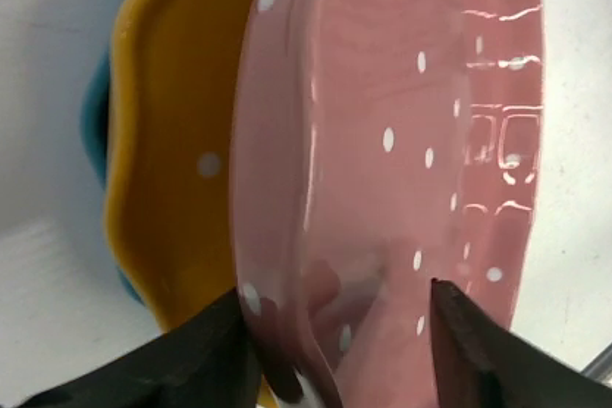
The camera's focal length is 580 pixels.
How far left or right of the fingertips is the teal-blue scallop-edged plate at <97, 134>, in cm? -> Roughly 7.6 centimeters left.
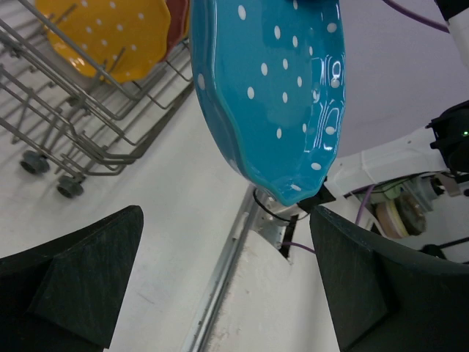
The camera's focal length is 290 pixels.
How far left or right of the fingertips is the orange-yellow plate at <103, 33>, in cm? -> Roughly 19.3 centimeters left.
